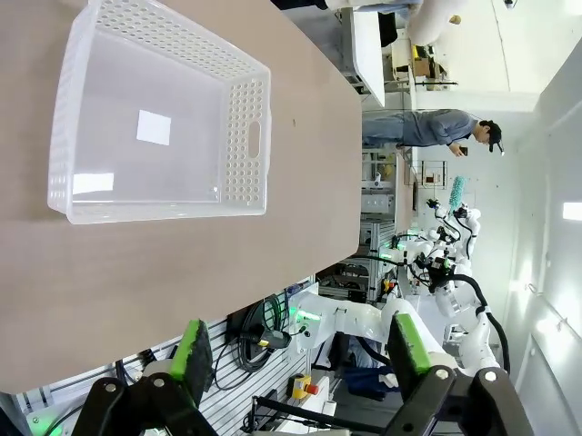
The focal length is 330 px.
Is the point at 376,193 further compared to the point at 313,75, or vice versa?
the point at 376,193

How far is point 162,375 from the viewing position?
0.09 m

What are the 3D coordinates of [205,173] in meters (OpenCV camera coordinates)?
(-0.118, -0.069, 0.447)

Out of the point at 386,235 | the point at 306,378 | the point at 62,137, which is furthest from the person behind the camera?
the point at 386,235

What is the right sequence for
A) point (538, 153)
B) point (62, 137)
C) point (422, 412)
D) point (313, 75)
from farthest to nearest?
point (538, 153) → point (313, 75) → point (62, 137) → point (422, 412)

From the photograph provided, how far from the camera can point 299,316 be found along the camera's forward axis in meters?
1.04

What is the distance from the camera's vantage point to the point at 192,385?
0.10m

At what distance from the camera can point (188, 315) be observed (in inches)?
16.81

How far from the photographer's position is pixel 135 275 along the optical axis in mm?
348

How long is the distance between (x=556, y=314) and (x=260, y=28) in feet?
12.73

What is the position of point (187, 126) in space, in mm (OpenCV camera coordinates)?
(-136, -127, 409)

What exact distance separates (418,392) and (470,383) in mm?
24

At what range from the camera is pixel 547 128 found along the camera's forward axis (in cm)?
307.4

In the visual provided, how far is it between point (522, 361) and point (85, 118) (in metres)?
4.86

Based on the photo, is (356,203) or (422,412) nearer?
(422,412)

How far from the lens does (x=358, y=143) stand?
43.32 inches

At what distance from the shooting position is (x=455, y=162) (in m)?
4.49

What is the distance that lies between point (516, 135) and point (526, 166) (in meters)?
0.47

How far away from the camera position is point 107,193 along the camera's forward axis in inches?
12.24

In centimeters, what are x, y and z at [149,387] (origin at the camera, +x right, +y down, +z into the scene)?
(-4.3, 5.0, 8.6)

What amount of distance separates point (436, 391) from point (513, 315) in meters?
5.29

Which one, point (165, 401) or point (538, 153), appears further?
point (538, 153)

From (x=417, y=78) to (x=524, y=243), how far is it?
108.64 inches
